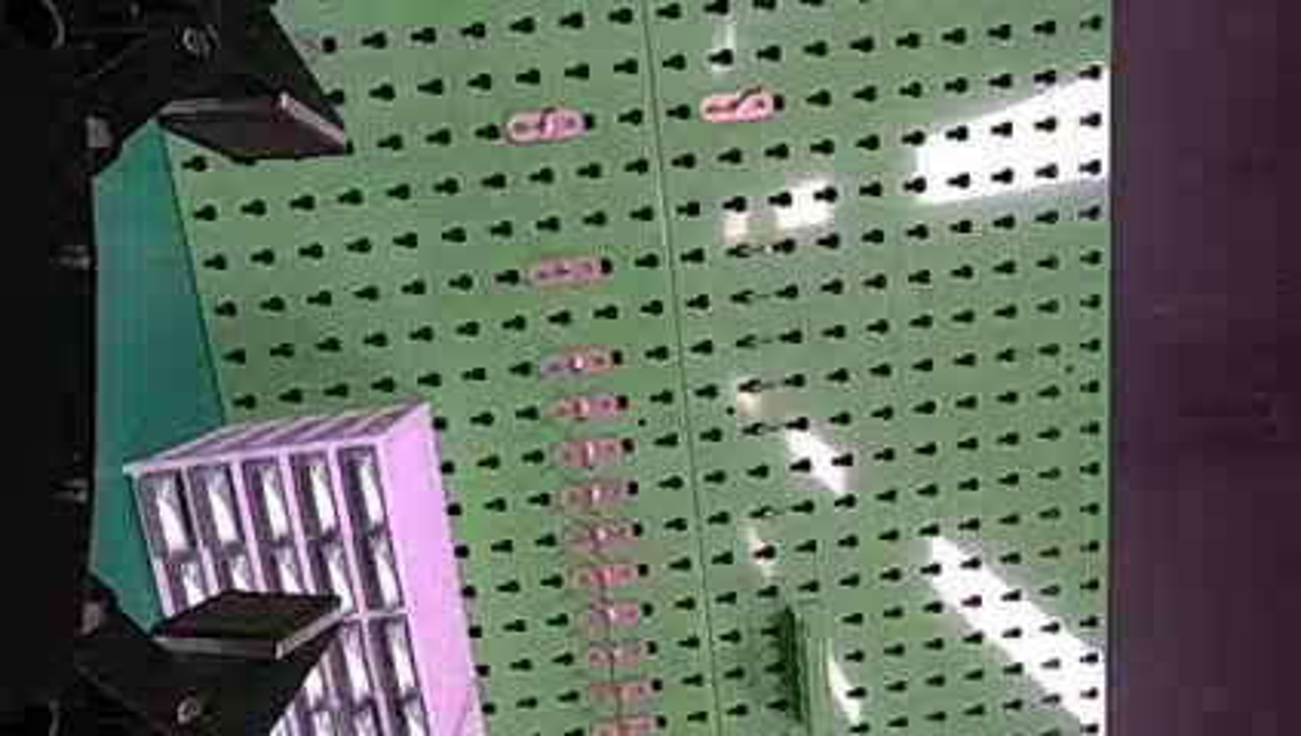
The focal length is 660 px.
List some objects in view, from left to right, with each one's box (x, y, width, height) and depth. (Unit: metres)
1. pink drawer organizer: [126, 405, 359, 331]; 0.579 m
2. green pegboard: [172, 0, 939, 736]; 0.725 m
3. pink pegboard hook: [506, 107, 83, 37]; 0.678 m
4. pink pegboard hook: [525, 258, 89, 30]; 0.707 m
5. pink pegboard hook: [540, 347, 80, 33]; 0.724 m
6. pink pegboard hook: [546, 393, 83, 30]; 0.732 m
7. pink pegboard hook: [552, 435, 80, 34]; 0.741 m
8. pink pegboard hook: [558, 478, 77, 37]; 0.749 m
9. pink pegboard hook: [565, 521, 73, 34]; 0.756 m
10. pink pegboard hook: [571, 561, 70, 34]; 0.766 m
11. pink pegboard hook: [586, 641, 64, 31]; 0.779 m
12. pink pegboard hook: [586, 601, 55, 28]; 0.773 m
13. pink pegboard hook: [589, 678, 71, 27]; 0.788 m
14. pink pegboard hook: [700, 89, 76, 34]; 0.687 m

